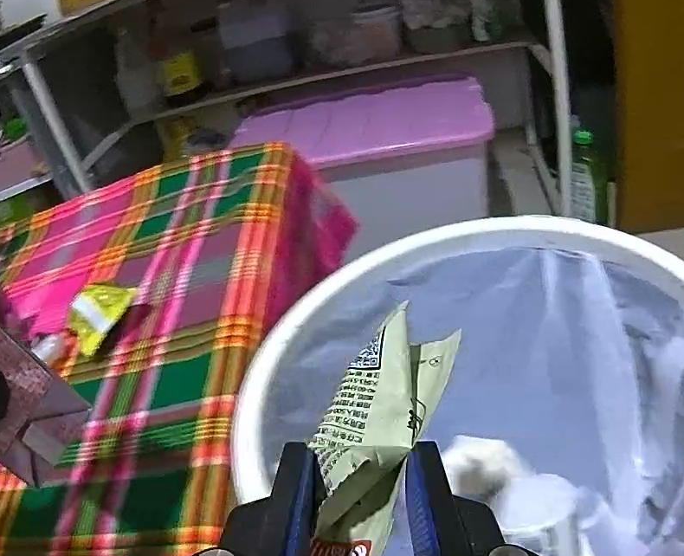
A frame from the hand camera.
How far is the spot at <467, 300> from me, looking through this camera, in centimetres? Estimated at 31.7 centimetres.
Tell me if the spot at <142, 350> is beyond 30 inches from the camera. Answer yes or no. No.
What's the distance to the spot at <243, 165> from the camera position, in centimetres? The spot at <243, 165> sits about 48.7 centimetres away.
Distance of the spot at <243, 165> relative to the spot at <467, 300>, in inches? Close to 10.5 inches.
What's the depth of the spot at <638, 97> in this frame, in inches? Roughly 34.1 inches.
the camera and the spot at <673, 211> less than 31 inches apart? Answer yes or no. No.
